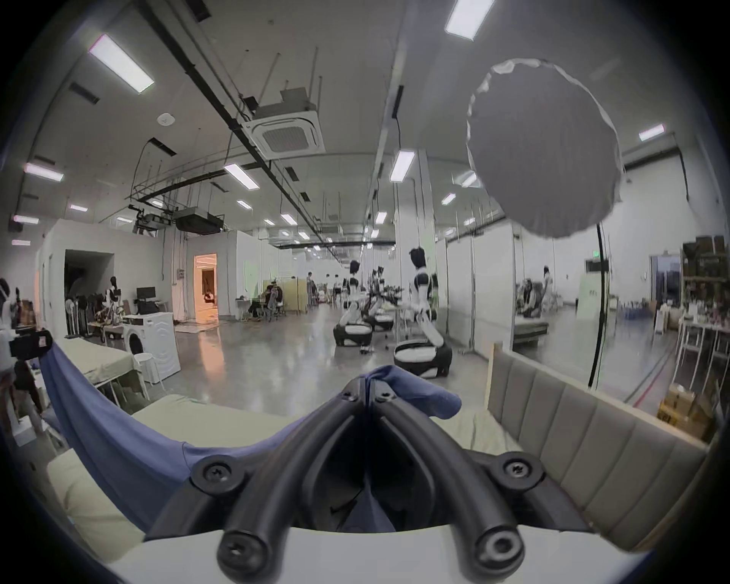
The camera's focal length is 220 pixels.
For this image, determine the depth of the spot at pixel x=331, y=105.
~3.76 m

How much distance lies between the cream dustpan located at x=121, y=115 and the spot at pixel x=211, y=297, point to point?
not in this picture

